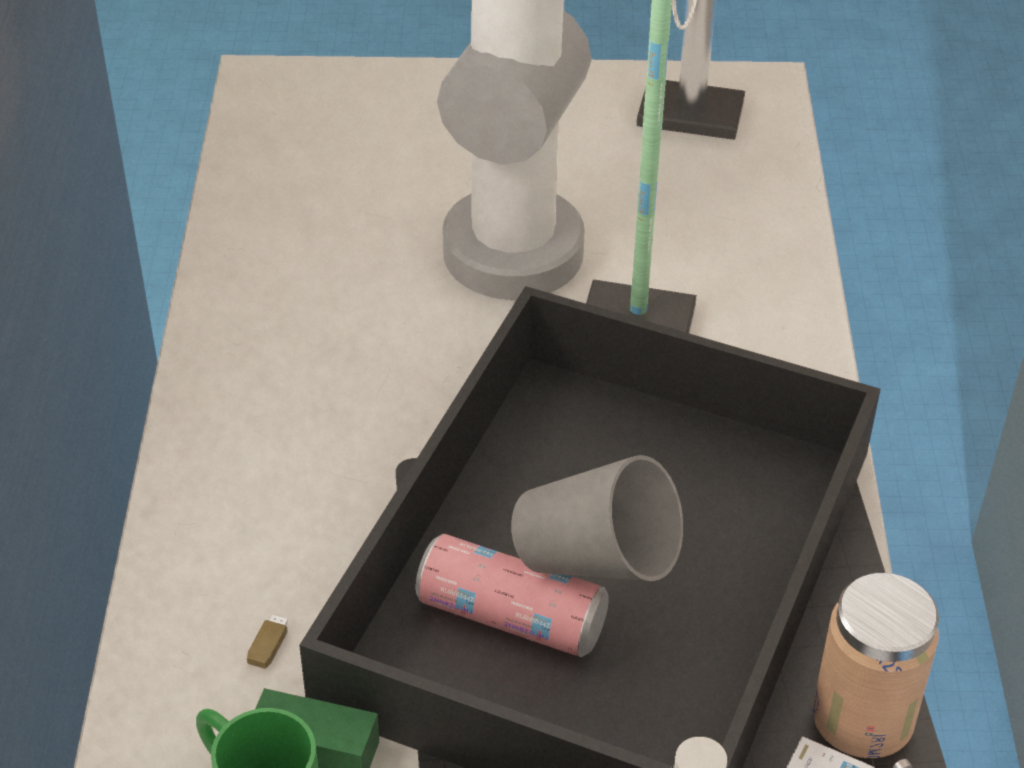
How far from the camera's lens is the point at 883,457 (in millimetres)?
2545

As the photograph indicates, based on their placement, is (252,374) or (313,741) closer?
(313,741)

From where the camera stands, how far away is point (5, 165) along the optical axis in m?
1.552

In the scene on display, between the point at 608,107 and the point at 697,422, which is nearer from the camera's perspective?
the point at 697,422

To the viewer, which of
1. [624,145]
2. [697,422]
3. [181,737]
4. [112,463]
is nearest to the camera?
[181,737]

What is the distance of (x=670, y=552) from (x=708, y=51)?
2.071 ft

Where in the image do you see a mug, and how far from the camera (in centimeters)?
(257, 739), 125.8 centimeters

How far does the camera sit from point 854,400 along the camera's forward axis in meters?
1.468

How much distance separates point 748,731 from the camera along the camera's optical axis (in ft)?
4.160

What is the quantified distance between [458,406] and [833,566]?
0.311 metres

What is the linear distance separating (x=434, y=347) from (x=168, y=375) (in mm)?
225

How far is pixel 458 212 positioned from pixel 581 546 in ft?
1.570

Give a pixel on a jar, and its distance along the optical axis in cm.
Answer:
(876, 665), 123.1 cm

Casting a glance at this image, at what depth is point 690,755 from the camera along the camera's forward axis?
1099 mm

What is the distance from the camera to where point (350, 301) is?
5.377 feet

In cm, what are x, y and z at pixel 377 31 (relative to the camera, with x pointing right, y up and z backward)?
(-23.3, 61.1, -325.2)

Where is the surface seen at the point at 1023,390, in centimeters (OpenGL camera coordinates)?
(60.0, -0.8, -219.9)

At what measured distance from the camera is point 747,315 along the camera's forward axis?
64.18 inches

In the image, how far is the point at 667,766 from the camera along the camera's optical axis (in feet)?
3.979
